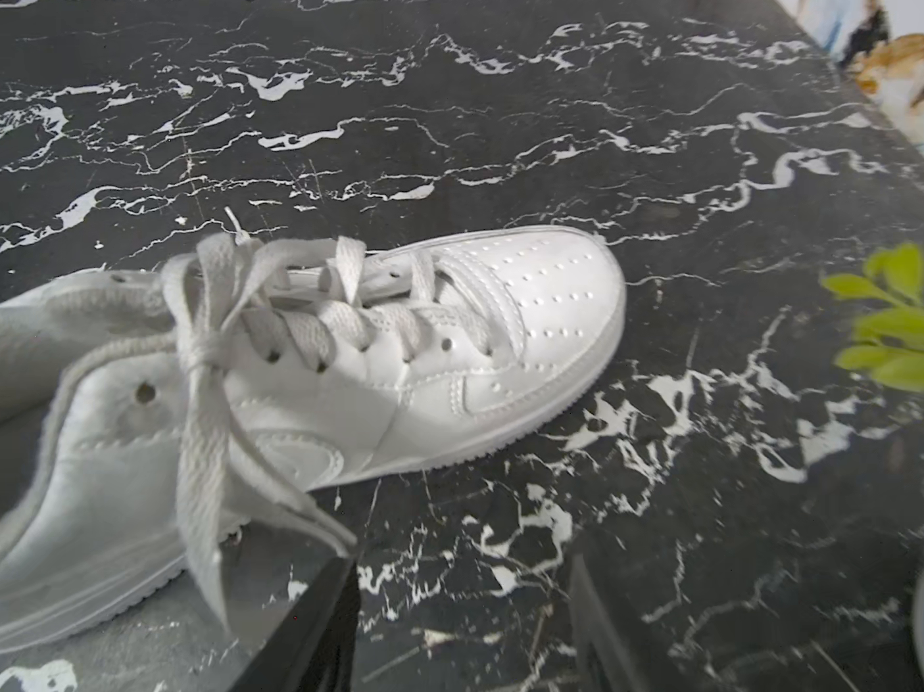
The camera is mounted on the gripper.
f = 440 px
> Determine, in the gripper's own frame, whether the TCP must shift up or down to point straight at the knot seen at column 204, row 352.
You'd move up.
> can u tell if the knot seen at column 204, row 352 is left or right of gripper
Should be left.
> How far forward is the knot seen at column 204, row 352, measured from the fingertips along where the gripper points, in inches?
Approx. 1.0 inches.
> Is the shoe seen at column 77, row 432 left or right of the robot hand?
Left, judging by the image.
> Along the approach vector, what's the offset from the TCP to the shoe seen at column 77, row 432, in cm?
Around 1.3 centimetres to go.
